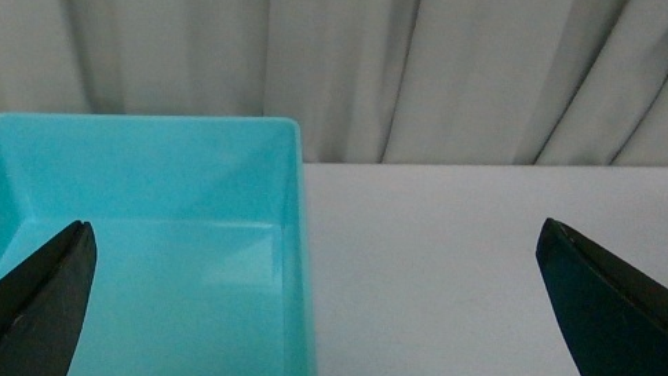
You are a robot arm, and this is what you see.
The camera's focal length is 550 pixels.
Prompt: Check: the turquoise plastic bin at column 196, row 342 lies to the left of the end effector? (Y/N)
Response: Y

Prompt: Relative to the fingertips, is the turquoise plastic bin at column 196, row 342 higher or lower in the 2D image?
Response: lower

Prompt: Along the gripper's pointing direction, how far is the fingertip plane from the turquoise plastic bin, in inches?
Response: 6.5 inches

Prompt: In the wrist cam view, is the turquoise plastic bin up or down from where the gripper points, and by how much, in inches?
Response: 10.0 inches down

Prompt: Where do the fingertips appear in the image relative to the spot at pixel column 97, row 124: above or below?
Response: below

